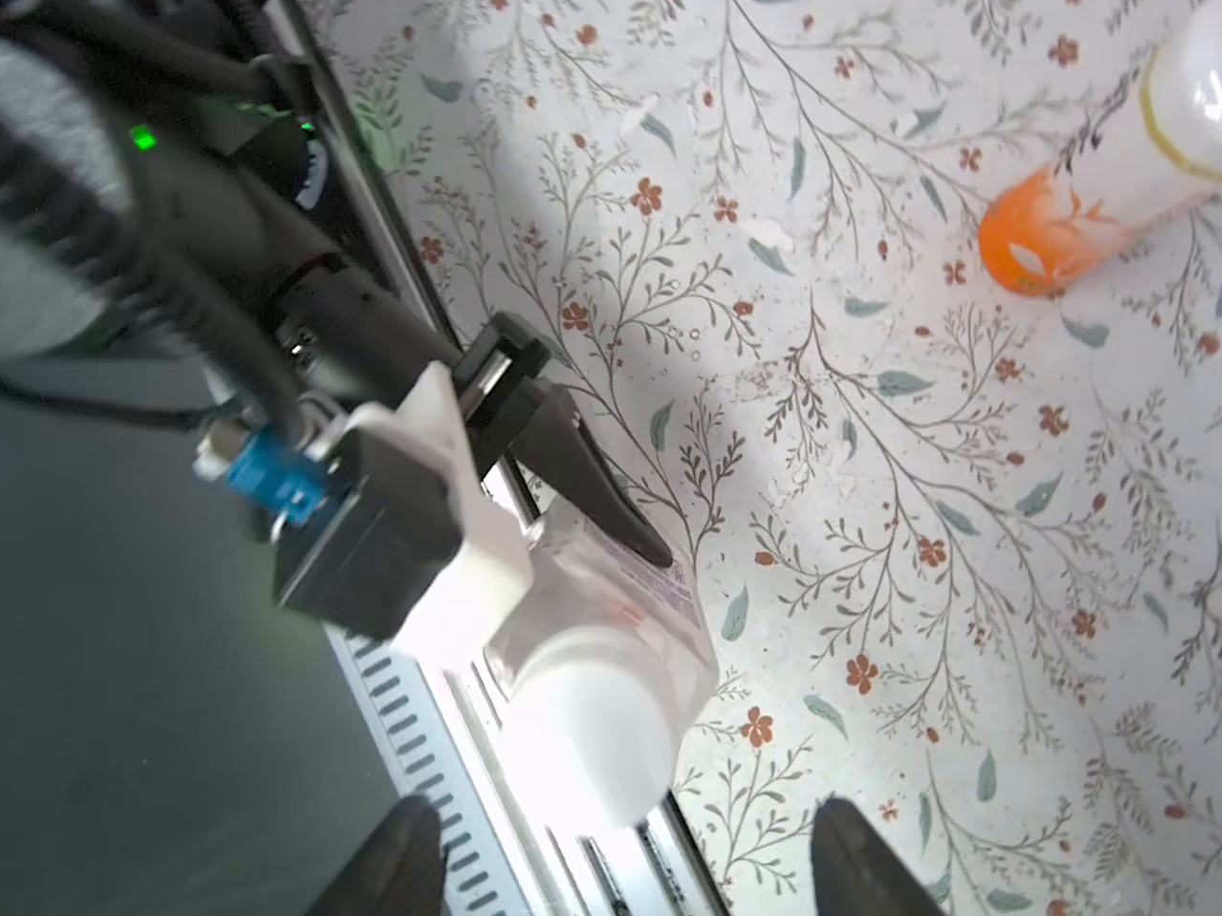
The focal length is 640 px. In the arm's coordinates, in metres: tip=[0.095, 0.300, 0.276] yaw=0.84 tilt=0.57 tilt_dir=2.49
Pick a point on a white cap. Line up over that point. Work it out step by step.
White cap: at (617, 766)
Spot straight below the gripper: (645, 707)
Offset right in the picture ≈ -0.008 m
Offset up in the picture ≈ -0.014 m
Picture right, in the arm's axes = (cos(yaw), sin(yaw)) = (cos(0.84), sin(0.84)) = (0.667, 0.745)
Picture up, in the arm's axes = (-sin(yaw), cos(yaw)) = (-0.745, 0.667)
Move = offset right × picture right + offset up × picture up = -0.008 × (0.667, 0.745) + (-0.014) × (-0.745, 0.667) = (0.005, -0.015) m
New position = tip + move = (0.095, 0.300) + (0.005, -0.015) = (0.100, 0.285) m
Length of the move = √(0.005² + (-0.015)²) = 0.016 m
Already lined up (within 0.02 m)? 0.016 < 0.02, so yes
